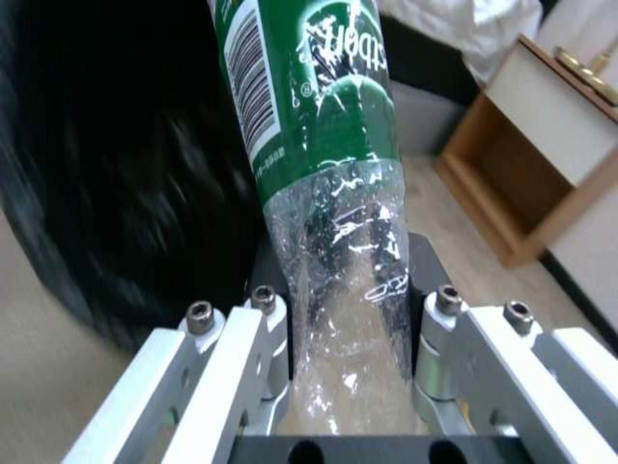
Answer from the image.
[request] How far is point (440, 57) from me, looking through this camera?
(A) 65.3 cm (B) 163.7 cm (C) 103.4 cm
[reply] C
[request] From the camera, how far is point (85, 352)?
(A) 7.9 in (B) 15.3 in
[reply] B
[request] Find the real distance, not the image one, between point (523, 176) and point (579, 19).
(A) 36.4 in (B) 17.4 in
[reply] B
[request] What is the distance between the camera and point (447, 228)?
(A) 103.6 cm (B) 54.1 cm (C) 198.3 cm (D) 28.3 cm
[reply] A
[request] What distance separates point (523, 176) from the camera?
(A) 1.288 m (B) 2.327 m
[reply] A
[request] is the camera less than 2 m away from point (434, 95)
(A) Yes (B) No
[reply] A
